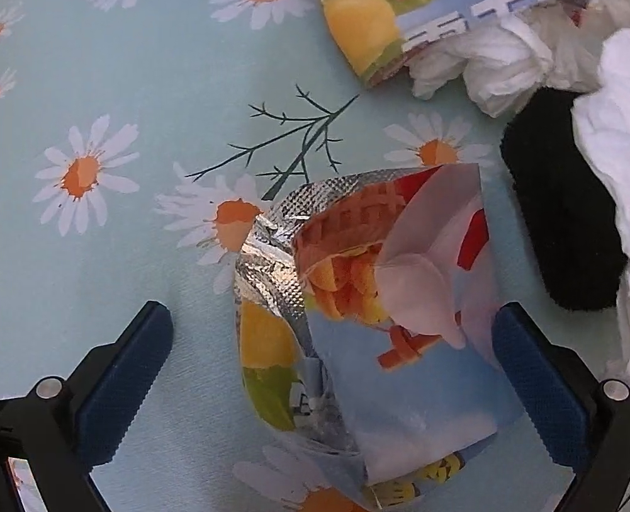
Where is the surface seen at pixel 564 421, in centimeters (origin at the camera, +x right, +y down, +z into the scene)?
(5.3, 3.8, 6.6)

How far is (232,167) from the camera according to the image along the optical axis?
135mm

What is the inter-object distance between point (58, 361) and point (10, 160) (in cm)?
10.2

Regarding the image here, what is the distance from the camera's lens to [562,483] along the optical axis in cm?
9.6

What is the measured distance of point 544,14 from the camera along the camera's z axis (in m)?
0.106

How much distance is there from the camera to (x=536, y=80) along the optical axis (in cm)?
11.1

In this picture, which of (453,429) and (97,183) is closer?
(453,429)

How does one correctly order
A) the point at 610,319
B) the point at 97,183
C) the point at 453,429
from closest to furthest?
the point at 453,429, the point at 610,319, the point at 97,183

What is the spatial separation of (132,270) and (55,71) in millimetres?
132

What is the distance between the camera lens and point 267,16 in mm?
161

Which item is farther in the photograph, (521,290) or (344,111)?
(344,111)

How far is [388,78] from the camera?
0.146 metres

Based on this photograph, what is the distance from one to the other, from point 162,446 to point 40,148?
0.137m

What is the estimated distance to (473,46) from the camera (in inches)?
4.44

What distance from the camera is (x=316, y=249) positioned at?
95mm

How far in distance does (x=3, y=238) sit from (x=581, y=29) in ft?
0.864

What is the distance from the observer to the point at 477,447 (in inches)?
3.57

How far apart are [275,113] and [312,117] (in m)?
0.015

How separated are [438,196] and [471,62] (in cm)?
6.4

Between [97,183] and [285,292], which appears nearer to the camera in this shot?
[285,292]

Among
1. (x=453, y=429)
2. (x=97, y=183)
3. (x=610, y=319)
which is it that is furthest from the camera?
(x=97, y=183)

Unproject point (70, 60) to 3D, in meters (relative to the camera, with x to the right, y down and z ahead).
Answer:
(-0.134, -0.099, 0.159)

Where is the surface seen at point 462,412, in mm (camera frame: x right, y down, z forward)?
(36, 41, 88)
